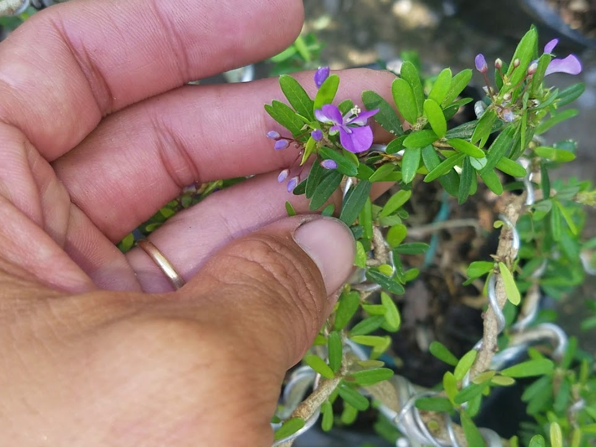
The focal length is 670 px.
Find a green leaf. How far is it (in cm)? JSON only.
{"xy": [523, 56], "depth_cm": 13.0}
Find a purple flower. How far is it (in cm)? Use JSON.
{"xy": [349, 126], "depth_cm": 14.1}
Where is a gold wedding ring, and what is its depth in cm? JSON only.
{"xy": [162, 262], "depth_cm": 17.6}
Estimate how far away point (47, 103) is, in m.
0.165
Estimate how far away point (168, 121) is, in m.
0.188
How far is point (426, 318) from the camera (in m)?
0.248
